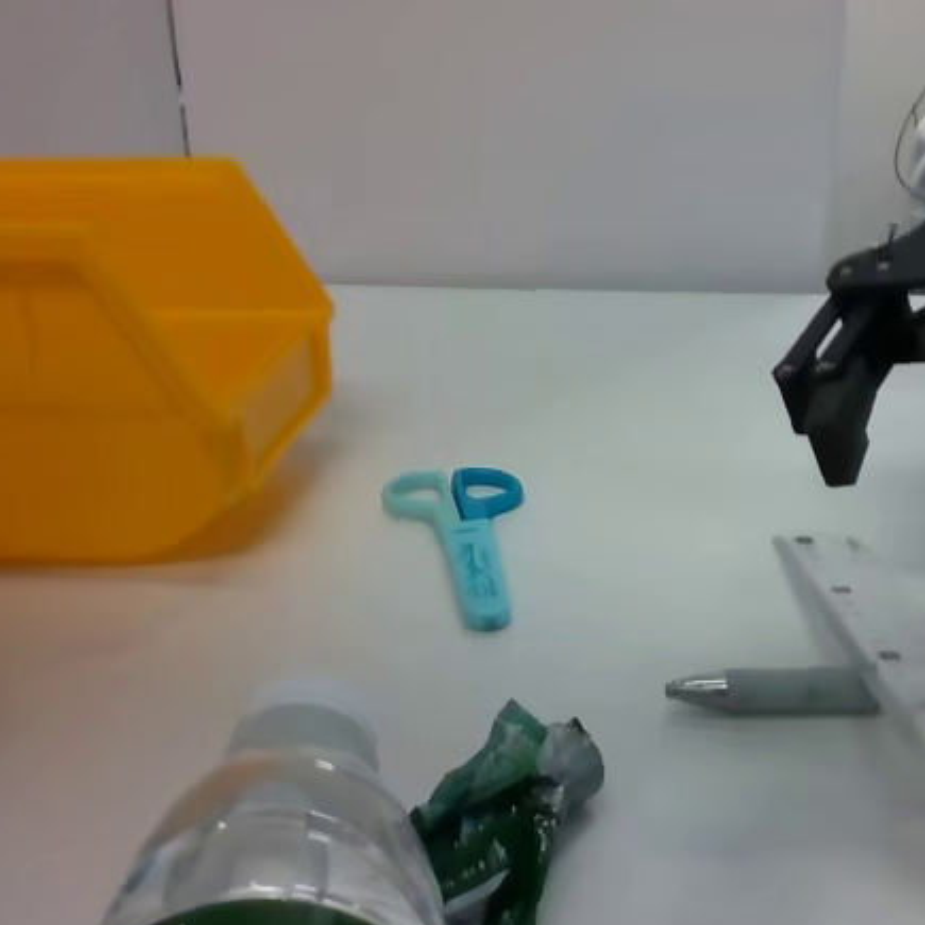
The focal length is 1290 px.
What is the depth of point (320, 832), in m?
0.223
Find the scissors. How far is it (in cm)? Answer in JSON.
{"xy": [466, 543], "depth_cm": 44.5}
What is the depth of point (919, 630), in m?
0.372
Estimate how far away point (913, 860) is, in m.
0.298
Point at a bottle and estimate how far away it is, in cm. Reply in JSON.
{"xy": [281, 894], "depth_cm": 20.6}
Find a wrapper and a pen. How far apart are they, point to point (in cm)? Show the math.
Wrapper: pixel (505, 819), depth ~ 27.8 cm
Pen: pixel (802, 692), depth ~ 35.0 cm
Offset in the image plane ~ 8.1 cm
Depth offset = 35.0 - 27.8 = 7.2 cm
Distance = sqrt(offset in the image plane**2 + depth offset**2) = sqrt(8.1**2 + 7.2**2) = 10.8 cm
